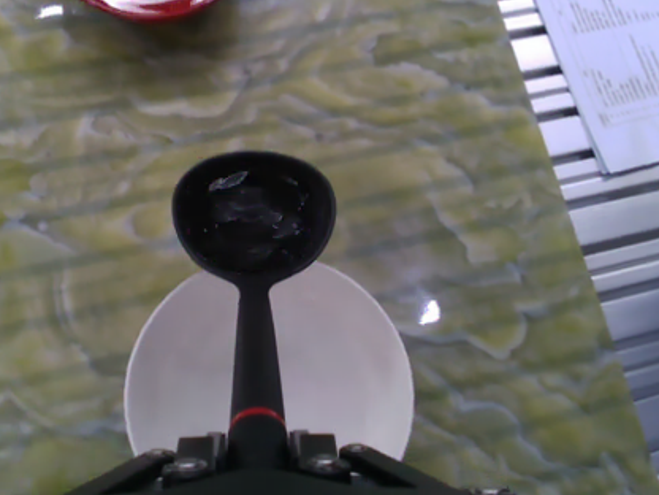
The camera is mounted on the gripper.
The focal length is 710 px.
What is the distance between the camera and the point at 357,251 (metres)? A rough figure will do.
0.57 metres.
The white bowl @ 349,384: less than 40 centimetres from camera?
Nope.
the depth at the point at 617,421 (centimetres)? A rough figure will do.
57 centimetres.
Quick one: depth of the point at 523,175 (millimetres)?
613 millimetres.
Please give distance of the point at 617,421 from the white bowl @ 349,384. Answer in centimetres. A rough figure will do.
22 centimetres.
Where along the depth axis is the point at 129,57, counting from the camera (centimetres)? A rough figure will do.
57 centimetres.
